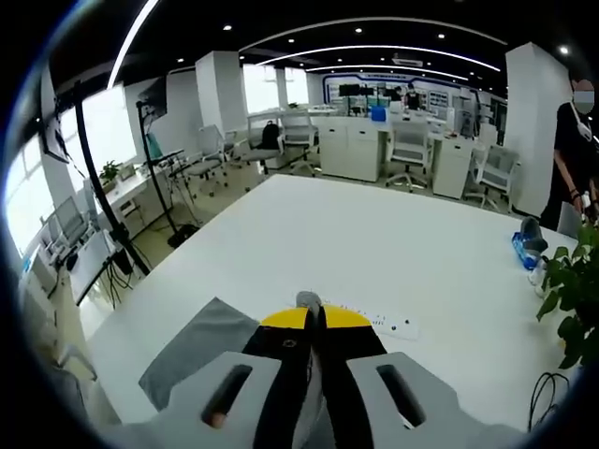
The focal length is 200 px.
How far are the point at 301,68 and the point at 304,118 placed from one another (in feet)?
16.06

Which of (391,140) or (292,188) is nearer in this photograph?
(292,188)

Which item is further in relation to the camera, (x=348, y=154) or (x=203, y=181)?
(x=203, y=181)

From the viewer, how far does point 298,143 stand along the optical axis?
2.56 m

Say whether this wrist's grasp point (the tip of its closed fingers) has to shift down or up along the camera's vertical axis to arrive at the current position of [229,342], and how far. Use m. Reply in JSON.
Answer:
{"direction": "down", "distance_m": 0.199}

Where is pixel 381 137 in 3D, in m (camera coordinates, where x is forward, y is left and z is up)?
(2.266, -0.911, 1.039)

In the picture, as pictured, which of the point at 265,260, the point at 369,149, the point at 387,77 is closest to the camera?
the point at 265,260

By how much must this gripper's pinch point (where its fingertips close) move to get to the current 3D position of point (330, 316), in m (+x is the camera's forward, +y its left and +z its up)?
(-0.022, -0.001, -0.001)

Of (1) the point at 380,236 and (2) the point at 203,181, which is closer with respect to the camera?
(1) the point at 380,236

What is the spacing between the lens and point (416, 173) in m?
2.50

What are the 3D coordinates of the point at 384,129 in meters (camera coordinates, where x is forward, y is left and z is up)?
(2.145, -0.913, 1.107)

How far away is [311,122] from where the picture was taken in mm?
2446

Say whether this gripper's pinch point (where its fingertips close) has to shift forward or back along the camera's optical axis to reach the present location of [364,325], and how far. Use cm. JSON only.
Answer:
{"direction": "back", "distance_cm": 3.4}

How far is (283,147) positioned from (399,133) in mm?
1450

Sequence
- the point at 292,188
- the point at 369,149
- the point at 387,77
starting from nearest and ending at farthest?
the point at 292,188
the point at 369,149
the point at 387,77

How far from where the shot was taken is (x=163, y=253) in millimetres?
1713

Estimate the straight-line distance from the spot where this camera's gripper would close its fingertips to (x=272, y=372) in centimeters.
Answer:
7.5

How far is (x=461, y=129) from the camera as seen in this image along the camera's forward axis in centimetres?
206.4

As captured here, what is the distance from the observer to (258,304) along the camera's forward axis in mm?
410

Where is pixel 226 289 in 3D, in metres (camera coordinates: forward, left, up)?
(0.447, 0.211, -0.176)

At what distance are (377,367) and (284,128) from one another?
9.442 ft

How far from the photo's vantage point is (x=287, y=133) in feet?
8.49

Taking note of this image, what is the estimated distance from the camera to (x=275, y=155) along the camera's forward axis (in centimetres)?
233.0

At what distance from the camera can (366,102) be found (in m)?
4.81

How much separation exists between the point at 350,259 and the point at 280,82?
6558mm

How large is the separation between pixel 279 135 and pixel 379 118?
157.1cm

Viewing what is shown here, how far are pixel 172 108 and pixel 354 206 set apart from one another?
469.3 centimetres
